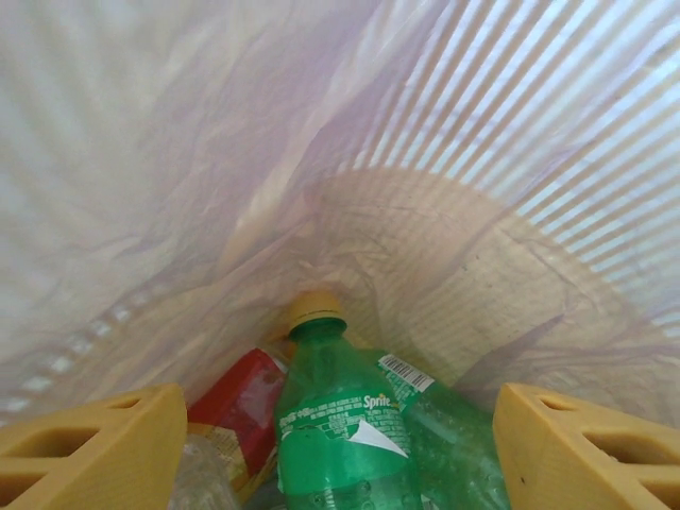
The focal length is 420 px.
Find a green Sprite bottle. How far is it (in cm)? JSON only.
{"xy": [345, 425], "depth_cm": 17.8}
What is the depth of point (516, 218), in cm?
14.4
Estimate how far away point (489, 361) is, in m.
0.21
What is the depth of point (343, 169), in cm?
13.1
